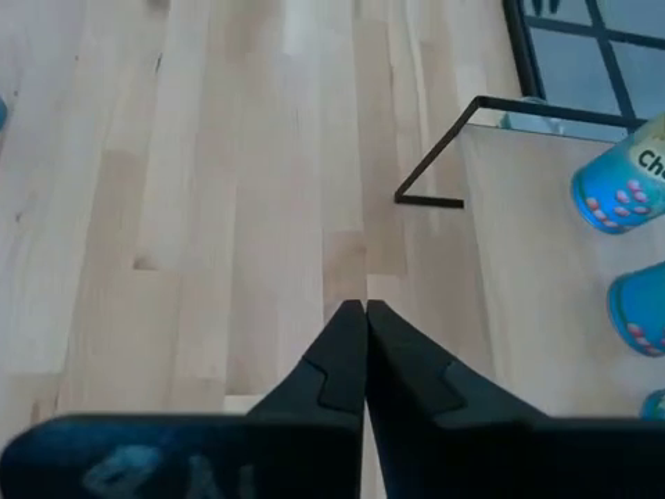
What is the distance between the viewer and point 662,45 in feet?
7.053

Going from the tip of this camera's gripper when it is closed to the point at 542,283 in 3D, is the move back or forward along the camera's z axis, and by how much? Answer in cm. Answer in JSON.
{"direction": "forward", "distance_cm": 24.8}

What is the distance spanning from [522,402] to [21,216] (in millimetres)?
484

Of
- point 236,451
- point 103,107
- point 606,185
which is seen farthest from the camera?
point 103,107

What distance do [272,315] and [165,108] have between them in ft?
0.856

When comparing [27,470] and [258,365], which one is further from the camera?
[258,365]

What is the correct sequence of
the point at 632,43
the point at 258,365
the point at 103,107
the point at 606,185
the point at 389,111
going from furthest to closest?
the point at 632,43, the point at 389,111, the point at 103,107, the point at 258,365, the point at 606,185

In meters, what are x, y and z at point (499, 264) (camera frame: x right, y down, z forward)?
(0.129, 0.011, 0.354)

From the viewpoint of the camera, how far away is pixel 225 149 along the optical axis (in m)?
0.495

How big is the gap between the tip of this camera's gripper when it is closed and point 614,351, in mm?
325

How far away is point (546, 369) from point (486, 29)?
1.745ft

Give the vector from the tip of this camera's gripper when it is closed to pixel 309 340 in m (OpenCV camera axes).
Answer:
(-0.029, 0.071, 0.336)

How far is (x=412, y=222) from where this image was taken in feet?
1.706

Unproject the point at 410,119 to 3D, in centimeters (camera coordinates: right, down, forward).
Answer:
(9.8, -16.3, 57.3)

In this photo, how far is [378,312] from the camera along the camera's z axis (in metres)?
0.096

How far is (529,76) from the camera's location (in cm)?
62.9

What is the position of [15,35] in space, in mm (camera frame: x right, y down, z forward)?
(-353, -239, 482)

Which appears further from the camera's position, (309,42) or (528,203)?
(309,42)

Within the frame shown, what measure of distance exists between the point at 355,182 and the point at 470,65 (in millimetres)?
266

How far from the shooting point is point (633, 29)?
2135 mm

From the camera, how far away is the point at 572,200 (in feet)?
1.293

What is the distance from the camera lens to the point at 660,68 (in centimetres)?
208.1

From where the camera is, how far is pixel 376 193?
0.522m

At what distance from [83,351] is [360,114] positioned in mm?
399

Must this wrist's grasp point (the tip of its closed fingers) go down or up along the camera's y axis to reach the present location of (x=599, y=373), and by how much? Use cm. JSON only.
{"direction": "down", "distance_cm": 7.4}

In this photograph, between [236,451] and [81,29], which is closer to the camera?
[236,451]

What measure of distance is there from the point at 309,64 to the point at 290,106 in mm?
71
